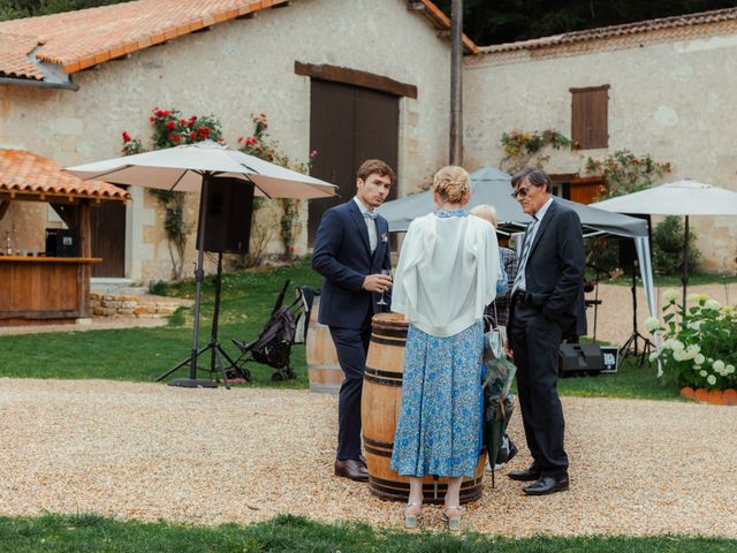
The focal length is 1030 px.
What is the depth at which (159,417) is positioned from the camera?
23.3 ft

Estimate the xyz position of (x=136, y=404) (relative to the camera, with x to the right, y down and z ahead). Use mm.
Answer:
(-1720, 952, 7645)

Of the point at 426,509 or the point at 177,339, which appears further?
the point at 177,339

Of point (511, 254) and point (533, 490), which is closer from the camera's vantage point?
point (533, 490)

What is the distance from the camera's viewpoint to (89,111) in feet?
60.1

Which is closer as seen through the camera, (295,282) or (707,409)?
(707,409)

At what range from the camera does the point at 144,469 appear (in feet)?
18.2

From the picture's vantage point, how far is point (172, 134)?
747 inches

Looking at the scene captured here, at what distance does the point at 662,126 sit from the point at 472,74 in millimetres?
5199

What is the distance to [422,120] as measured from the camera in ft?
80.9

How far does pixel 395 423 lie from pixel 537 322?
94cm

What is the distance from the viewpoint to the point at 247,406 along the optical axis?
781 centimetres

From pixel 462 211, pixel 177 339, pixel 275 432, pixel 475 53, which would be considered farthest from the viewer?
pixel 475 53

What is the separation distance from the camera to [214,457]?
5.87 m

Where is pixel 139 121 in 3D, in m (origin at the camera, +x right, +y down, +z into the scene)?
(-4.20, -2.85, 18.95)

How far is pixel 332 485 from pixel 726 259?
18212 millimetres

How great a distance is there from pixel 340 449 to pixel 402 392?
3.11 feet

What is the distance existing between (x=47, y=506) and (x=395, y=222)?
704cm

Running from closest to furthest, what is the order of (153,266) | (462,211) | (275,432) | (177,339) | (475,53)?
(462,211) < (275,432) < (177,339) < (153,266) < (475,53)

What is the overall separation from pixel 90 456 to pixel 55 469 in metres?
0.32

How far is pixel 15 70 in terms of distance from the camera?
677 inches

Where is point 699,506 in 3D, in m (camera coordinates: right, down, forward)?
(1.66, 1.15, 5.17)

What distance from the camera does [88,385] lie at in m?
9.23
